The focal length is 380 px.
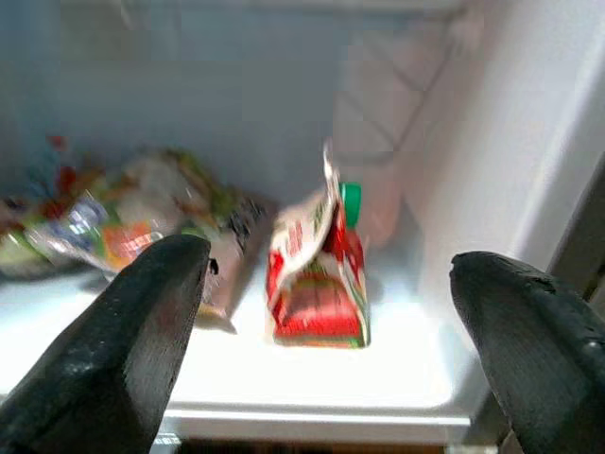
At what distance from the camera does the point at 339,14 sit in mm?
288

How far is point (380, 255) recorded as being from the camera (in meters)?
0.299

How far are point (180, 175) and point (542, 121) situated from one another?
227 millimetres

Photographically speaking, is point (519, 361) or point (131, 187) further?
point (131, 187)

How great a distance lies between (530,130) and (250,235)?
0.200 m

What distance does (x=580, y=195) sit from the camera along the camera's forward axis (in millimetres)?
133

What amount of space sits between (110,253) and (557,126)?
0.797 ft

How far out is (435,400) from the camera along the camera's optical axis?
20.9cm

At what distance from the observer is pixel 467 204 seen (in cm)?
19.8

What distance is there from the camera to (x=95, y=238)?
0.242m

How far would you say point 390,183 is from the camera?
1.074 feet

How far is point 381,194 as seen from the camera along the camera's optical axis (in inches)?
13.15

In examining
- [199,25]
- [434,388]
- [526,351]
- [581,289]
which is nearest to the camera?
[526,351]

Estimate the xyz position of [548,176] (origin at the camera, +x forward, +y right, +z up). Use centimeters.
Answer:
(14.0, 9.1, 1.7)

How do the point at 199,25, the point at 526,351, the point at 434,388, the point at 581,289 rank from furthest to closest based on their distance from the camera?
the point at 199,25 → the point at 434,388 → the point at 581,289 → the point at 526,351

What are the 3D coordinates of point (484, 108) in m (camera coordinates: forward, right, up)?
(0.183, 0.088, 0.056)

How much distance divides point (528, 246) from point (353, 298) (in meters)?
0.104

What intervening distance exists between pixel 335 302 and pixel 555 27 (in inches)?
6.56

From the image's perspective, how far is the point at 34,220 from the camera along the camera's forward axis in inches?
10.71

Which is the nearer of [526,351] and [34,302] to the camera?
[526,351]

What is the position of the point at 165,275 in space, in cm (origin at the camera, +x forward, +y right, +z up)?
(7.4, -2.7, -1.0)

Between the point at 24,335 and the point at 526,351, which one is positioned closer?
the point at 526,351

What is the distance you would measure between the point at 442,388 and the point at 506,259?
6.00 inches
